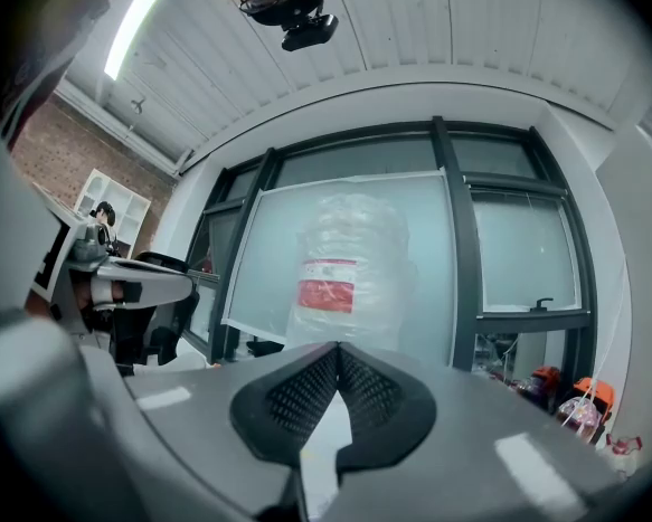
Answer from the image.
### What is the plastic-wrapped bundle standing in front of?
It is in front of a dark-framed window with pale panes.

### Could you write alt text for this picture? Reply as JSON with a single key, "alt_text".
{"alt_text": "Wide-angle view over a grey table with a black gripper in front, a clear plastic bundle with a red and white label, and a large dark-framed window behind it."}

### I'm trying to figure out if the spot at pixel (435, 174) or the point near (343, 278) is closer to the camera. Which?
point near (343, 278)

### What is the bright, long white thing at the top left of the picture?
A ceiling light

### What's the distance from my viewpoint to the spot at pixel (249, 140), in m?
1.58

